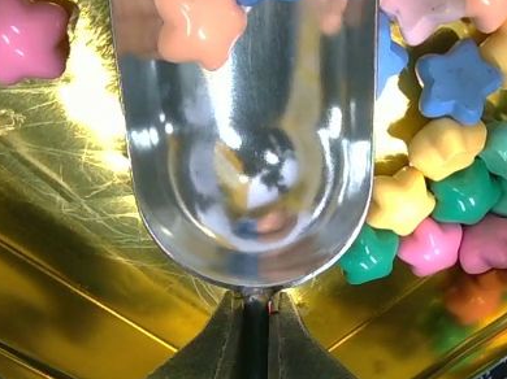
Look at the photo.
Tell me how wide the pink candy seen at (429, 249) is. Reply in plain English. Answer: From the image, the width of the pink candy seen at (429, 249) is estimated at 0.020 meters.
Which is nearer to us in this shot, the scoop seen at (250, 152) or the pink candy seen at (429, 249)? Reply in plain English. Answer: The scoop seen at (250, 152) and the pink candy seen at (429, 249) differ in depth, and the closer of them is the scoop.
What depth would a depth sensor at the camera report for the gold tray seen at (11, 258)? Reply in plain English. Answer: The gold tray seen at (11, 258) is at a depth of 0.156 meters.
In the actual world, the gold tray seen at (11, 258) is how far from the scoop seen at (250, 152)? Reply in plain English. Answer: Straight-line distance, the gold tray seen at (11, 258) to the scoop seen at (250, 152): 0.084 meters.
